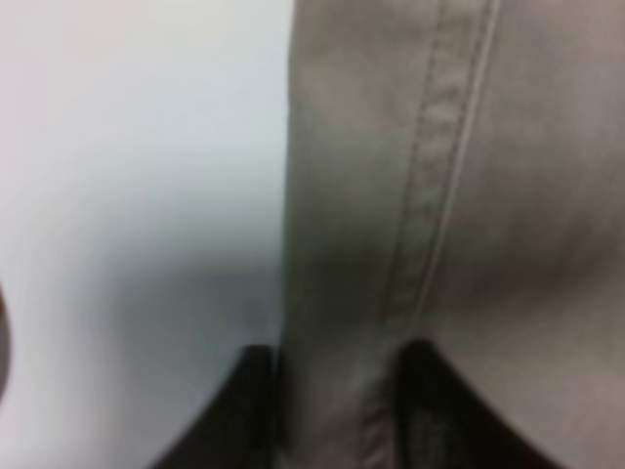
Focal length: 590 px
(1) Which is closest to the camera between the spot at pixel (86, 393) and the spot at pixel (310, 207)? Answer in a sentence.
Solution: The closer one is the spot at pixel (310, 207).
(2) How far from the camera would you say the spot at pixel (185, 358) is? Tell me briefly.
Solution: Around 119 millimetres.
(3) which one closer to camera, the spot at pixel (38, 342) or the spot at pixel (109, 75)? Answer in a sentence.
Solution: It's the spot at pixel (109, 75).
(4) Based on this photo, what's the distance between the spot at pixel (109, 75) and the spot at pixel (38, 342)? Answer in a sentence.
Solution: That's roughly 56 millimetres.
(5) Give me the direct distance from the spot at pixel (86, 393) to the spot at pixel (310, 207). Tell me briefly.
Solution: About 63 millimetres, straight-line.
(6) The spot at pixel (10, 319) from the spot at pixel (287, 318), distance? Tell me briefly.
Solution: Looks like 53 millimetres.
